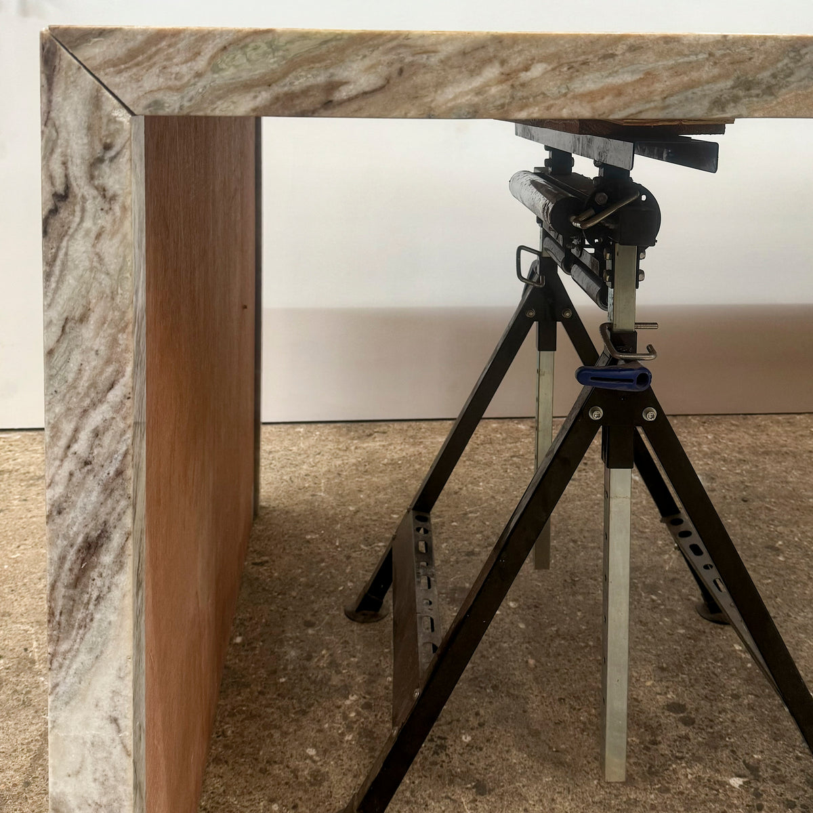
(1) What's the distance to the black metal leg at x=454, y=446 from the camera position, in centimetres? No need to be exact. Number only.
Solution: 206
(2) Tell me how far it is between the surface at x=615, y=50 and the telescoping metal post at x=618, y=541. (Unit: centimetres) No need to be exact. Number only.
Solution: 61
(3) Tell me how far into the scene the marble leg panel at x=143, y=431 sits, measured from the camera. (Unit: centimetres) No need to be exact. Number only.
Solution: 120
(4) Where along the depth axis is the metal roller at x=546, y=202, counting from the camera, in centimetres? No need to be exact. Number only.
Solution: 171
